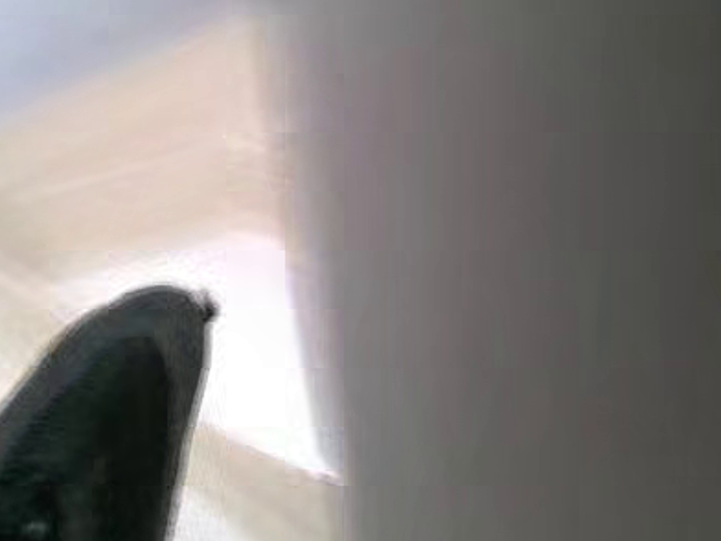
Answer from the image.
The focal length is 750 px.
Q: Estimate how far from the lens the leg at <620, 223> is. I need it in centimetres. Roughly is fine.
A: 8cm
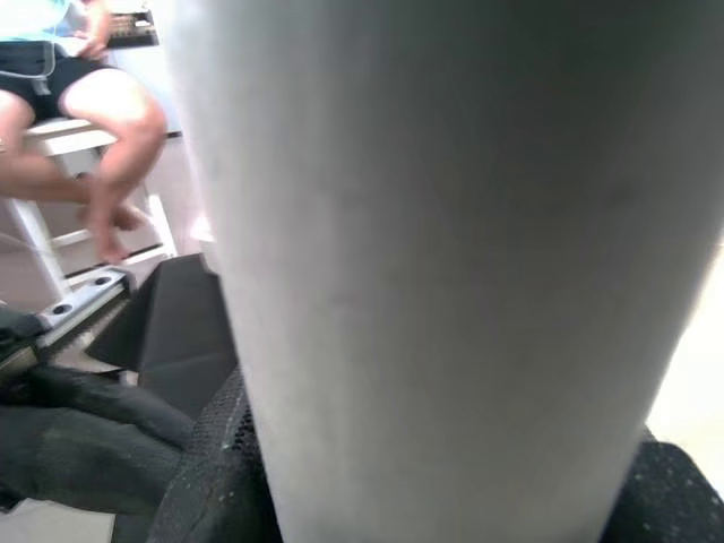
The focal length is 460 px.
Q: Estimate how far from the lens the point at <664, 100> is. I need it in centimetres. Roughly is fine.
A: 4cm
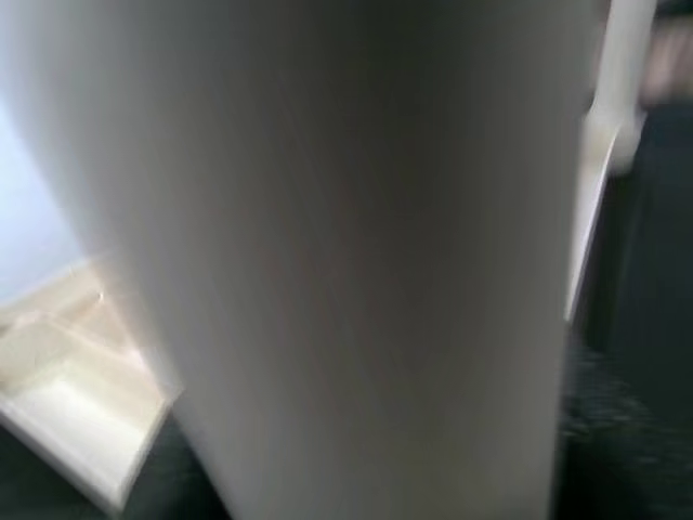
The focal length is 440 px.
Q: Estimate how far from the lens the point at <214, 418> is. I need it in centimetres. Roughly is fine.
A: 7cm
